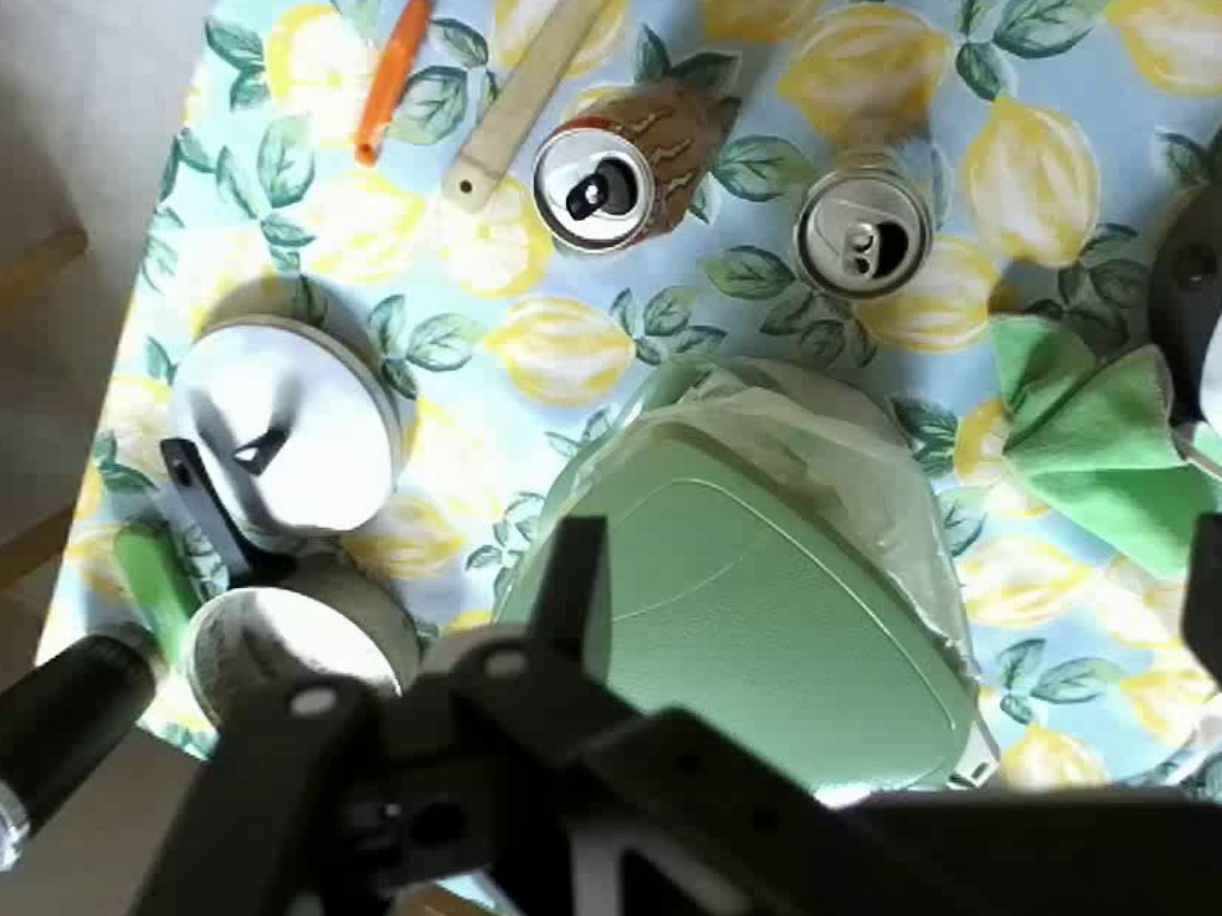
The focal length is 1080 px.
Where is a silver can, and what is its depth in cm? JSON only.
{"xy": [862, 225], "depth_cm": 43.7}
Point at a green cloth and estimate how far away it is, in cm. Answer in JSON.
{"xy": [1090, 449], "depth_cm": 57.3}
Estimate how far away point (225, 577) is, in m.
0.780
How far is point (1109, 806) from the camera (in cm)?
9.6
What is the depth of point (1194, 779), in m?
0.692
